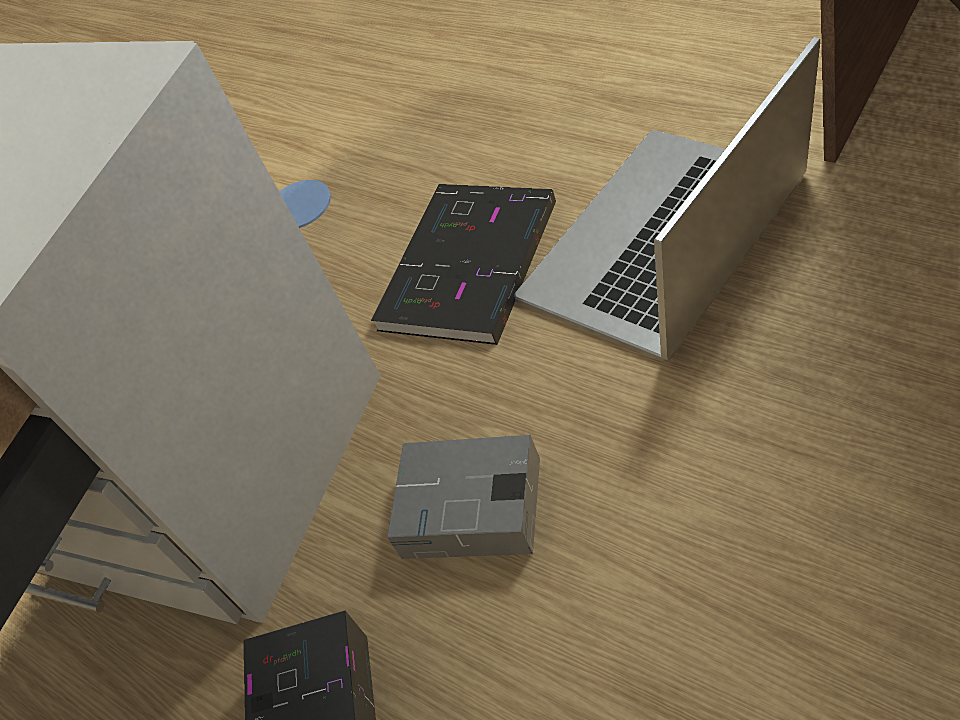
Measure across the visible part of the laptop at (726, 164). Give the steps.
Real size ~ 38.0 cm
Opposite edges: (588, 331), (818, 54)
Size in pixels = sqrt((818 - 588)**2 + (331 - 54)**2) = 360 px
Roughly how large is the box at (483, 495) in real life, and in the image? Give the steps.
Real size ~ 14.4 cm
Opposite edges: (394, 499), (536, 494)
Size in pixels = sqrt((536 - 394)**2 + (499 - 494)**2) = 142 px
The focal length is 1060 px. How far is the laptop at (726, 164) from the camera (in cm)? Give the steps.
Distance from the camera = focal length * real size / size in pixels = 1060 * 38.0 / 360 = 111.9 cm
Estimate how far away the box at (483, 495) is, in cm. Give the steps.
Distance from the camera = focal length * real size / size in pixels = 1060 * 14.4 / 142 = 107.5 cm
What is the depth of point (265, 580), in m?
1.074
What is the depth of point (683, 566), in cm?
99.4
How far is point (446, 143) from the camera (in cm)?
148.1
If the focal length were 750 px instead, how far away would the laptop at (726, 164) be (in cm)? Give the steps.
Distance from the camera = focal length * real size / size in pixels = 750 * 38.0 / 360 = 79.2 cm
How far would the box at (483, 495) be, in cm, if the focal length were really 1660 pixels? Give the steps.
Distance from the camera = focal length * real size / size in pixels = 1660 * 14.4 / 142 = 168.3 cm
